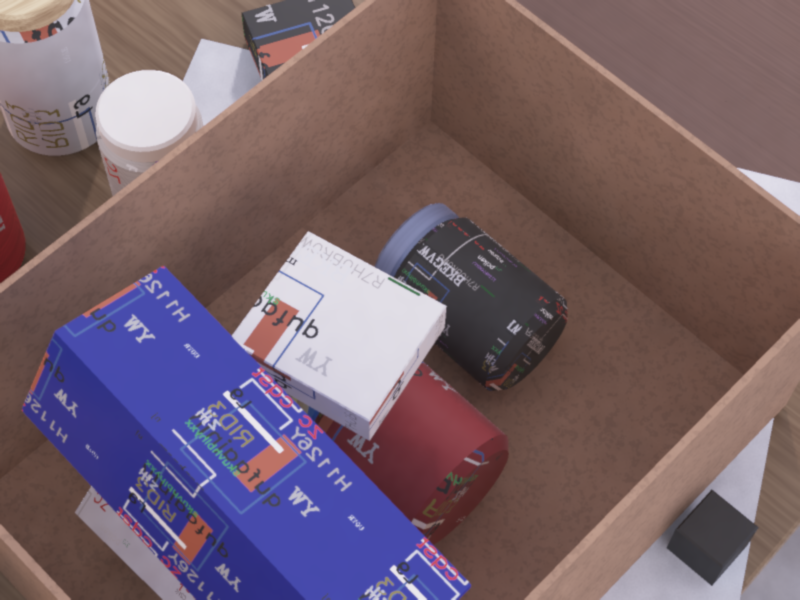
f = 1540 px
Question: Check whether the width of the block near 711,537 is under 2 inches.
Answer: Yes

